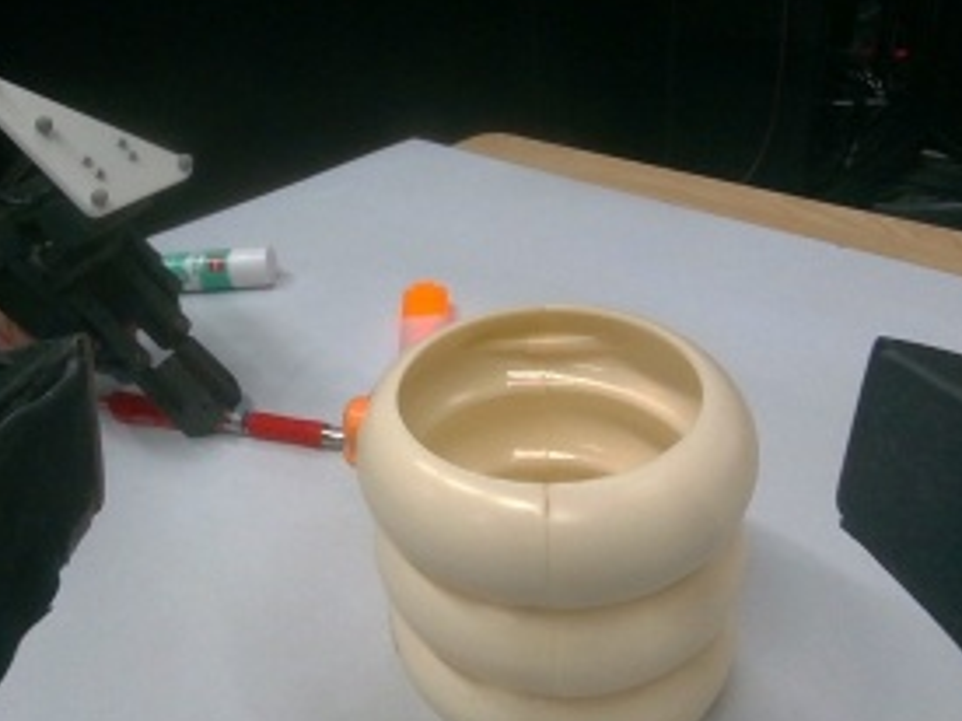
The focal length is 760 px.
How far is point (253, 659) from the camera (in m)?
0.253
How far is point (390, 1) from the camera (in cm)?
128.4
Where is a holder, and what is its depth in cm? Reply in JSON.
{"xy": [561, 495], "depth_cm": 16.2}
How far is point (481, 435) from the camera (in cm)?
25.2
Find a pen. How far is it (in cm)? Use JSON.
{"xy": [274, 425], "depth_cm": 34.8}
